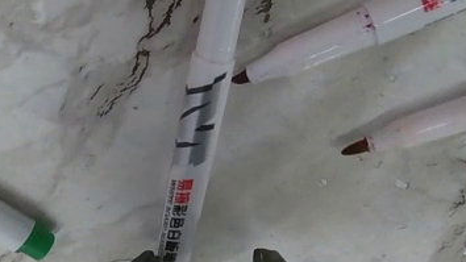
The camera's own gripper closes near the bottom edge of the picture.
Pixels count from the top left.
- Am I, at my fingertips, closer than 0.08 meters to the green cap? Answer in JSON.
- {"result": true}
